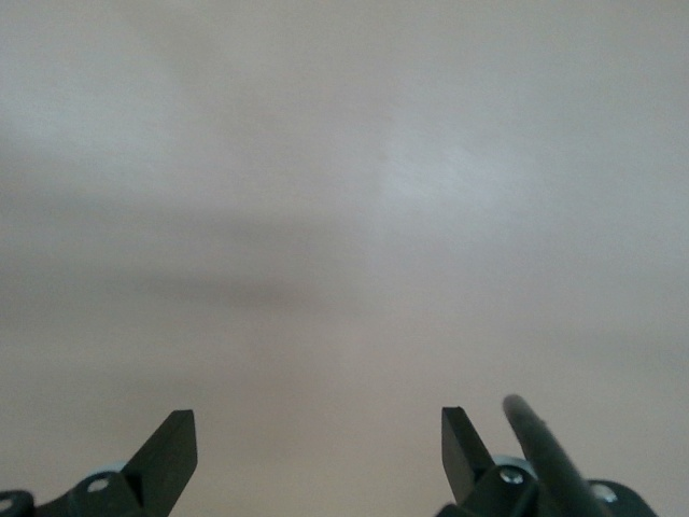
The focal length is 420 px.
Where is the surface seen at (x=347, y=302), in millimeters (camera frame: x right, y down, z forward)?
(0, 55, 544)

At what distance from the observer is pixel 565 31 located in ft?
1.641

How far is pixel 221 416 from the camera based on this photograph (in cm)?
56.4

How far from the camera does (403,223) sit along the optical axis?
531 millimetres

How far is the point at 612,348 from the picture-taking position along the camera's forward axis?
1.816ft

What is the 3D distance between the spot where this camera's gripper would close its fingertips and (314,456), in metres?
0.460

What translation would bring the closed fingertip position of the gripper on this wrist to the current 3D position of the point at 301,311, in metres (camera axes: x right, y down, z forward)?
(-0.048, 0.008, 0.382)

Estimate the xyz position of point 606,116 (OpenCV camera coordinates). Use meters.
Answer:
(0.323, -0.178, 0.513)

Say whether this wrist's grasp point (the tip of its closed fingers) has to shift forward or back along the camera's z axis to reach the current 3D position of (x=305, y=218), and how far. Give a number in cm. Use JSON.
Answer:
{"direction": "forward", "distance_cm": 36.7}

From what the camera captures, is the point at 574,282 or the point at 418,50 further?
the point at 574,282

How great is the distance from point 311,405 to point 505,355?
26.8 centimetres

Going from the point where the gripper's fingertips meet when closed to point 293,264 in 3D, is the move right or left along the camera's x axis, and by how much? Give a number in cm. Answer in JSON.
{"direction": "left", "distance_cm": 5.8}

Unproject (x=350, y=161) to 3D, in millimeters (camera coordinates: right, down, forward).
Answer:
(4, -124, 521)

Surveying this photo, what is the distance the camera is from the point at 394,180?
1.721 ft

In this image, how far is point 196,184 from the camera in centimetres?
52.4

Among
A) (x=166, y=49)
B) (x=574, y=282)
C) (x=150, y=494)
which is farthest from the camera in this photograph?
(x=574, y=282)

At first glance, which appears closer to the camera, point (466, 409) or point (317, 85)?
point (317, 85)

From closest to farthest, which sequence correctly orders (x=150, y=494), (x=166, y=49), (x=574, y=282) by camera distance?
(x=150, y=494) → (x=166, y=49) → (x=574, y=282)

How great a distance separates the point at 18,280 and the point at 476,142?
61.9 centimetres

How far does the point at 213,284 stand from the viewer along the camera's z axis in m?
0.541

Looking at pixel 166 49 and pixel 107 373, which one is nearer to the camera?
pixel 166 49

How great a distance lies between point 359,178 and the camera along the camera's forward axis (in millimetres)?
524

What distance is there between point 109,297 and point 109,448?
21.3 centimetres

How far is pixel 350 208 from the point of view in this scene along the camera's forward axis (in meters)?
0.529

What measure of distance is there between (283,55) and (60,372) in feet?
1.666

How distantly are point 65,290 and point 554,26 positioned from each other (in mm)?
702

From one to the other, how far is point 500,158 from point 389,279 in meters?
0.206
